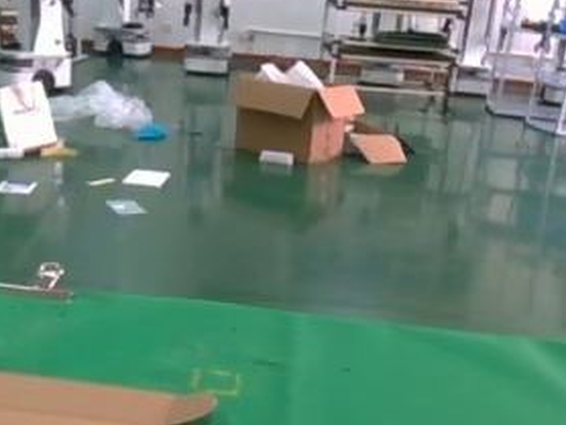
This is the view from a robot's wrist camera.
<question>Between the point at (469, 308) and the point at (49, 312), what's closest to the camera?
(A) the point at (469, 308) (B) the point at (49, 312)</question>
<answer>(B)</answer>
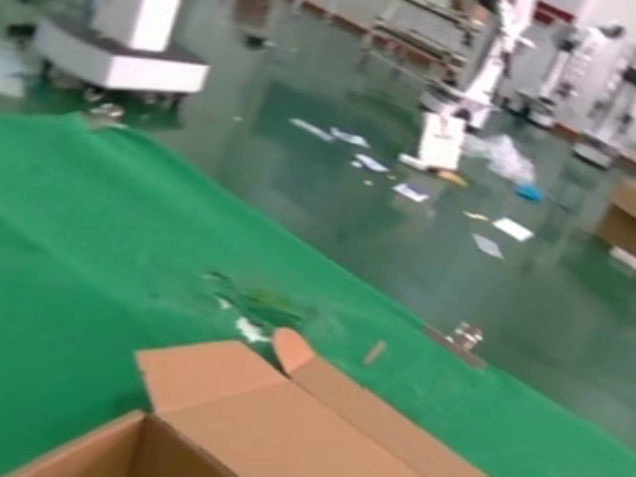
<question>Between the point at (42, 451) and the point at (249, 189), what's closest to the camera?
(A) the point at (42, 451) (B) the point at (249, 189)</question>
<answer>(A)</answer>
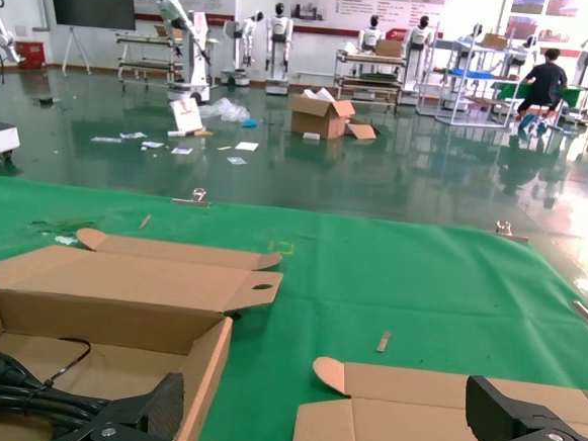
<question>Between the point at (221, 26) and the point at (230, 294), what's closest to the camera?
(A) the point at (230, 294) (B) the point at (221, 26)</question>
<answer>(A)</answer>
